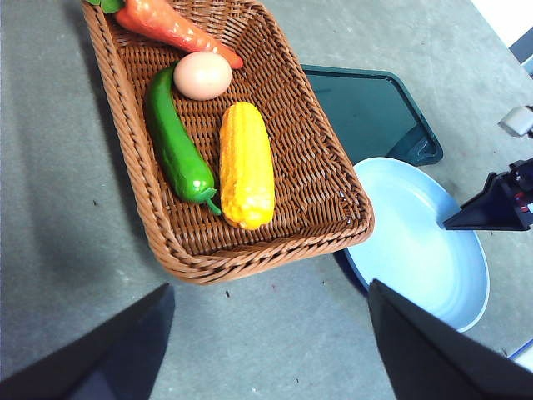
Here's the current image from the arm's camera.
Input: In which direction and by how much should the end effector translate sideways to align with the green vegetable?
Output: 8.0 cm to the left
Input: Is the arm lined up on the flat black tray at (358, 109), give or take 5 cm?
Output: nope
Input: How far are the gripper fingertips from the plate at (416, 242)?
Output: approx. 35.2 cm
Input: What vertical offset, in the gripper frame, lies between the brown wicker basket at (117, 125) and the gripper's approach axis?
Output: 2.7 cm up
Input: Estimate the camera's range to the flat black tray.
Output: approx. 51.5 cm
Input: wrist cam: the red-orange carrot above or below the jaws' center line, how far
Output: 9.9 cm up
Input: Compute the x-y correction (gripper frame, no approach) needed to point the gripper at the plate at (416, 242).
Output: 16.4 cm to the right, 12.6 cm down
